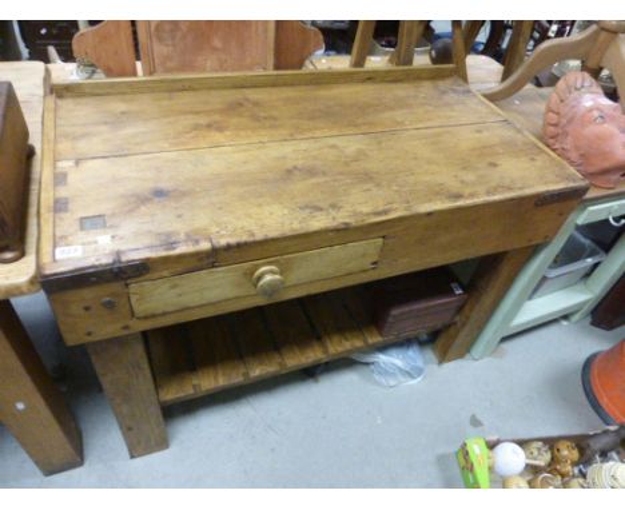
Query: In this picture, how far from the camera is the slatted lower shelf @ (259, 343)? Round it.
Result: ~1.7 metres
Query: What's the spatial distance between the dark stained box @ (415, 302) and the slatted lower shelf @ (259, 343)? Round it.
Result: ~0.4 metres
Query: How far does the camera sit from the dark stained box @ (415, 302)? Round it.
Result: ~1.7 metres
Query: Find the distance between the drawer front @ (251, 278) and the camera. Round it.
Result: ~1.2 metres
Query: Report the point-to-point distance between the point at (80, 152) and the drawer front @ (251, 278). Round it.
Result: ~0.4 metres
Query: Which one is closer up, the point at (259, 330) or the point at (267, 259)?
Result: the point at (267, 259)
Query: Say how far the point at (267, 259) is from the point at (468, 429). Round it.
Result: ~0.9 metres
